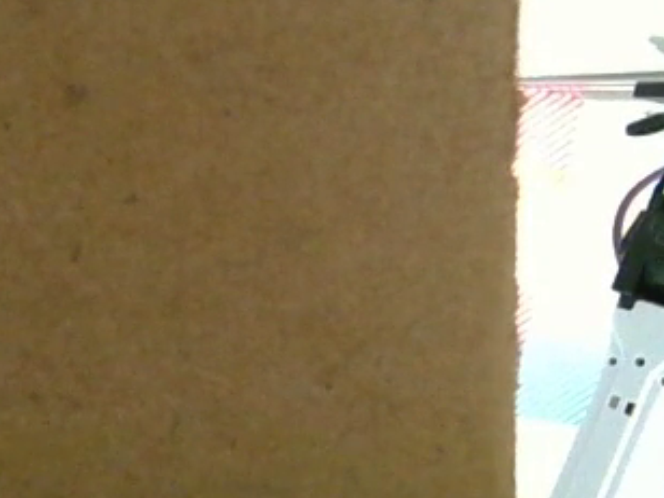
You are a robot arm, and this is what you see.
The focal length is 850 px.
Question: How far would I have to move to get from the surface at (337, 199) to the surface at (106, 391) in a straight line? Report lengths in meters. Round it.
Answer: 0.02 meters

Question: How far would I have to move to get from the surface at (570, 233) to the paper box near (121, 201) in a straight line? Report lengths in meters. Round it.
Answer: 0.90 meters

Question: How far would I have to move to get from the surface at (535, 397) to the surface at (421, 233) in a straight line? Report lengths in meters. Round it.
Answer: 0.89 meters

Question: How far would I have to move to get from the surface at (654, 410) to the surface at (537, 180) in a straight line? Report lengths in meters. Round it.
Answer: 0.39 meters

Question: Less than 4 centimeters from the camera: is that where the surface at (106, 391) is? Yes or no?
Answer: no

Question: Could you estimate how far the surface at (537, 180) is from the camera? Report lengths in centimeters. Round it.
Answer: 90 centimeters

